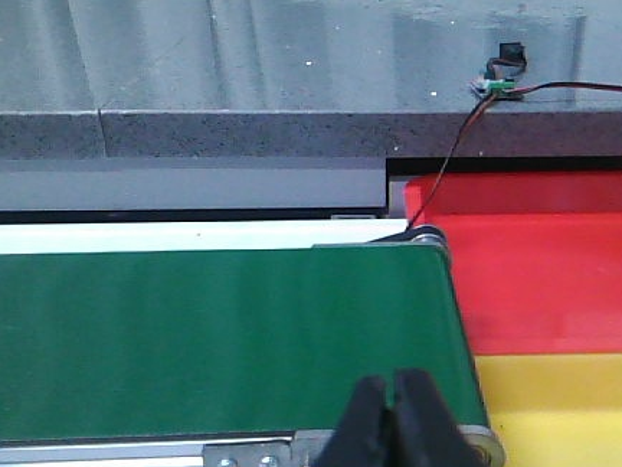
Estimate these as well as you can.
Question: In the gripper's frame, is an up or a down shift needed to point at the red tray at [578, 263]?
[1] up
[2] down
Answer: 2

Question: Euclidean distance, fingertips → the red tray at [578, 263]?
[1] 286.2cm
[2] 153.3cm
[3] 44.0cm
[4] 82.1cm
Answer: 3

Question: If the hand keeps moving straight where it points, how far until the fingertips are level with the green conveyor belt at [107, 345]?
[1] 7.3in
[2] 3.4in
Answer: 1

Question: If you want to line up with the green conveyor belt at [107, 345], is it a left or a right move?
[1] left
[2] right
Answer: 1

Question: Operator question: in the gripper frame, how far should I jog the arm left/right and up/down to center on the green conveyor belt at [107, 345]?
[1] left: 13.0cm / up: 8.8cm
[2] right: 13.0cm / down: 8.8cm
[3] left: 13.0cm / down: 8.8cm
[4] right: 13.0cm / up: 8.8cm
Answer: 3

